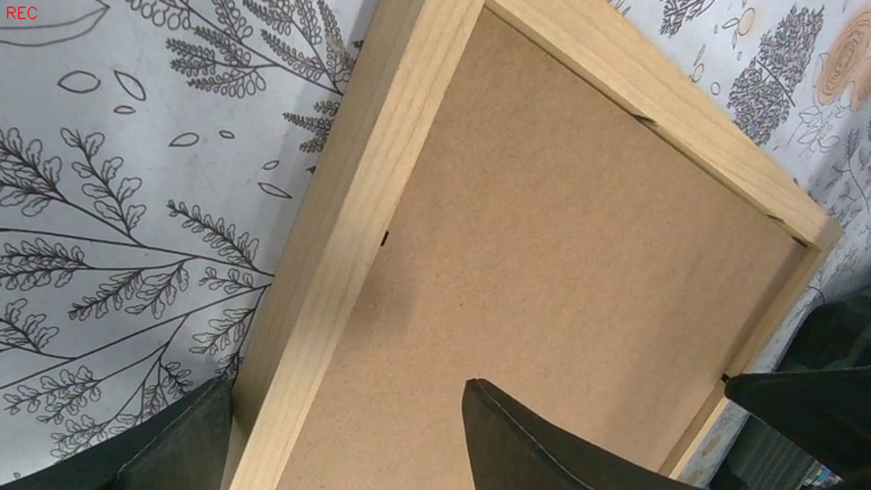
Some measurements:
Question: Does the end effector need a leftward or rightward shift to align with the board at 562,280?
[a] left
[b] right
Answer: b

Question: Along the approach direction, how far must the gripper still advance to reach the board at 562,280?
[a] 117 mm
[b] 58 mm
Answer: b

